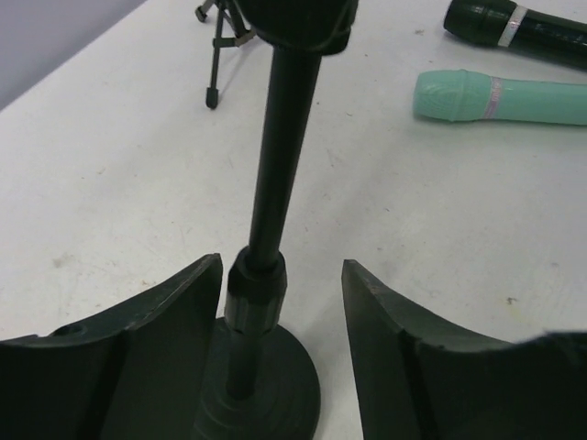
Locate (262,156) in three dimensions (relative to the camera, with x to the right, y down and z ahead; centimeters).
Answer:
(-0.8, -1.9, 10.1)

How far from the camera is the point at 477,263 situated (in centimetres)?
28.1

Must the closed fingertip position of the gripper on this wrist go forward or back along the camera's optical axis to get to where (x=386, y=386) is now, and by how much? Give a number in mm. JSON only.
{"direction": "back", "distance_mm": 72}

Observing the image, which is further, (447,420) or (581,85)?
(581,85)

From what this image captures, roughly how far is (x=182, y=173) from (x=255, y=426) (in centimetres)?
24.4

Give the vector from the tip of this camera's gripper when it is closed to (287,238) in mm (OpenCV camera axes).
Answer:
(1, -4, 167)

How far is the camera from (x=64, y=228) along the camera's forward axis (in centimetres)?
35.7

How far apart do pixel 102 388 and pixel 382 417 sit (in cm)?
5.9

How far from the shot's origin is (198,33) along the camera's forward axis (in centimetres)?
47.3

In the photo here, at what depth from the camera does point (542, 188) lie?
30.2 cm

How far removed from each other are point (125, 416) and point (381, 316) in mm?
58

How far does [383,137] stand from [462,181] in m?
0.085

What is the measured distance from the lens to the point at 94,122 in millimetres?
423

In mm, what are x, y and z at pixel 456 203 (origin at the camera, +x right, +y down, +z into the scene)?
(141, -18, 308)

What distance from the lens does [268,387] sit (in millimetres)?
245

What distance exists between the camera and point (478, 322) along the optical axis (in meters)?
0.262

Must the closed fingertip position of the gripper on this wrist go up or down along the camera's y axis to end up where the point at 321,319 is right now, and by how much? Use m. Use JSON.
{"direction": "down", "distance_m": 0.057}

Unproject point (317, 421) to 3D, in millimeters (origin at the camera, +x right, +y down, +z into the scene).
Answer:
(18, 134, 244)

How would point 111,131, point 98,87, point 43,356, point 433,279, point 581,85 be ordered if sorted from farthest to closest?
point 98,87 > point 111,131 > point 581,85 > point 433,279 > point 43,356

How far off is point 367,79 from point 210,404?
344mm

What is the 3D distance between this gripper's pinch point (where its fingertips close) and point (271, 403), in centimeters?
13.7

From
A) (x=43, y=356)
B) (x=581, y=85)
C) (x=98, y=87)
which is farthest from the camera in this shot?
(x=98, y=87)

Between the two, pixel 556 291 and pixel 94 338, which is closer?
pixel 94 338

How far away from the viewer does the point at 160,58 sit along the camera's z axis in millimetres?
460

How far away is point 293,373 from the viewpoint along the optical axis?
254mm

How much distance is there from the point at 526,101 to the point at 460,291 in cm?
17.9

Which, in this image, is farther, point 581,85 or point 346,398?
point 581,85
